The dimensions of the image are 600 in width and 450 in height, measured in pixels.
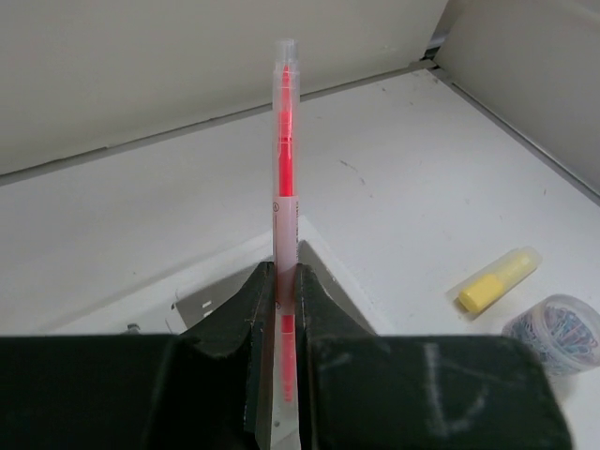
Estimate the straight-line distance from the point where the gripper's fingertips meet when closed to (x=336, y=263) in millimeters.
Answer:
49

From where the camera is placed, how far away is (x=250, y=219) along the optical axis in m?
0.361

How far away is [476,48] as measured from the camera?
59.7 centimetres

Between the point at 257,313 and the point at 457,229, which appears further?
the point at 457,229

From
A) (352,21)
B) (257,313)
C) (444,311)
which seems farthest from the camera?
(352,21)

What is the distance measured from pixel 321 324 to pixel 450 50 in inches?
27.36

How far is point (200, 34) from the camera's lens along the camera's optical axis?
36.5 centimetres

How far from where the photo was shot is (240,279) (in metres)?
0.186

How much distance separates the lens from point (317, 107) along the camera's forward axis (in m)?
0.484

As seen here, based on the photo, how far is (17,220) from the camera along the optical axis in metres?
0.321

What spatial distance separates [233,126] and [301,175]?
0.107 meters

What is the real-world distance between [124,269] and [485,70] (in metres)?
0.611

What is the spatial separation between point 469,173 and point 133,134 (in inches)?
15.84

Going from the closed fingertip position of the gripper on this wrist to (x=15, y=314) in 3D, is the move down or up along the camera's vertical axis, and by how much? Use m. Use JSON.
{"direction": "down", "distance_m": 0.048}

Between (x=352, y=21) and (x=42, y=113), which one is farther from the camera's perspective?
(x=352, y=21)

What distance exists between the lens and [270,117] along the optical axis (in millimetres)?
455

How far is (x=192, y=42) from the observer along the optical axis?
14.48 inches

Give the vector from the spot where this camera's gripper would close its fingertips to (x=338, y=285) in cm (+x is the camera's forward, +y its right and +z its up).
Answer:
(3.7, 2.4, -1.2)

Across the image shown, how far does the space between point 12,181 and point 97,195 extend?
84mm

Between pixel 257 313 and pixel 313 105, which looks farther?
pixel 313 105

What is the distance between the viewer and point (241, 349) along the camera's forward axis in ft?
0.210

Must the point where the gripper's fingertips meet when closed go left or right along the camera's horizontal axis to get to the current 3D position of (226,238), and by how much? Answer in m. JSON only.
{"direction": "left", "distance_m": 0.066}

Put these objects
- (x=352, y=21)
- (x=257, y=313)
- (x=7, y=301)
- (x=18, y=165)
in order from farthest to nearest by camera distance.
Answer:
(x=352, y=21) → (x=18, y=165) → (x=7, y=301) → (x=257, y=313)

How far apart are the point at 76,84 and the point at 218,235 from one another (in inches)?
7.58

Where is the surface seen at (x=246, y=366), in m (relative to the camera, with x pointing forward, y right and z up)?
(0.066, -0.010, -0.024)

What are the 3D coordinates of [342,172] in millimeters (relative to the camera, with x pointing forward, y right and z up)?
(420, 46, 65)

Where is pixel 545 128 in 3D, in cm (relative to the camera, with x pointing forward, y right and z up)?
(54.7, 36.5, 15.3)
